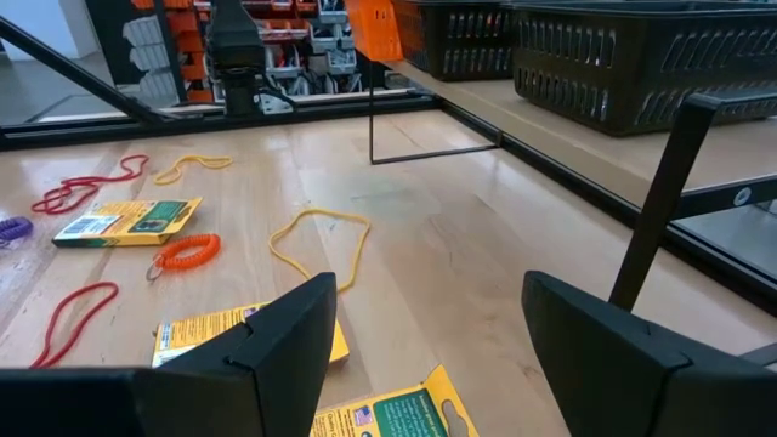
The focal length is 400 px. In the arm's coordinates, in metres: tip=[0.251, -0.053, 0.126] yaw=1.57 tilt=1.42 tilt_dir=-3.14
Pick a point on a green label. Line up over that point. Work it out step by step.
Green label: at (406, 413)
Where the gripper would land: below the picture
Gap right in the picture ≈ -0.005 m
Gap up in the picture ≈ 0.052 m
Picture right, in the arm's axes = (cos(yaw), sin(yaw)) = (cos(1.57), sin(1.57)) = (0.001, 1.000)
Picture up, in the arm's axes = (-sin(yaw), cos(yaw)) = (-1.000, 0.001)
Move = gap right × picture right + gap up × picture up = -0.005 × (0.001, 1.000) + 0.052 × (-1.000, 0.001) = (-0.052, -0.005) m
Goal = tip + move = (0.251, -0.053) + (-0.052, -0.005) = (0.199, -0.058) m
Length of the move = √((-0.052)² + (-0.005)²) = 0.052 m
Lined up to begin with (within 0.02 m)? 0.052 ≥ 0.02, so no
